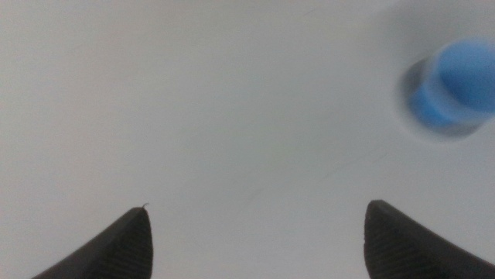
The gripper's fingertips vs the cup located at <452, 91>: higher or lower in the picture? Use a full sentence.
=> In the picture, the gripper's fingertips appear lower than the cup located at <452, 91>.
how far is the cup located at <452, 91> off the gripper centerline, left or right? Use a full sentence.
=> Taken left-right from the claw, the cup located at <452, 91> is located 19.2 centimetres to the right.
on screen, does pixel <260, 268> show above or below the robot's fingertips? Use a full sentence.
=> In the image, pixel <260, 268> is below the robot's fingertips.
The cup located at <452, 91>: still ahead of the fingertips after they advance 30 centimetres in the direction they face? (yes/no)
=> No.
